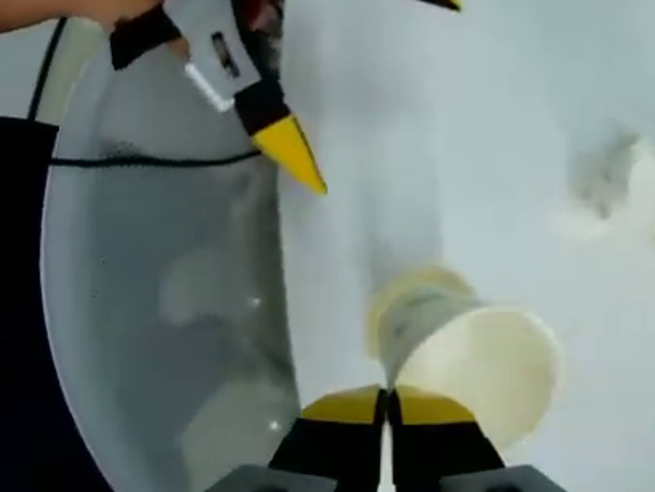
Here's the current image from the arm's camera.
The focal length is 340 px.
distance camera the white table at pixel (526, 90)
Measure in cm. 25.9 centimeters
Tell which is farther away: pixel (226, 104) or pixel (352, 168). Pixel (352, 168)
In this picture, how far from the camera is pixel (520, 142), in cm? 26.1 centimeters
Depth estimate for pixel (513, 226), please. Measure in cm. 26.3 centimeters
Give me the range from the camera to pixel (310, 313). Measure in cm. 28.6 centimeters
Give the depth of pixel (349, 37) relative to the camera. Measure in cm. 28.2 centimeters
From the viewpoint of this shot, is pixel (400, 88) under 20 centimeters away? No
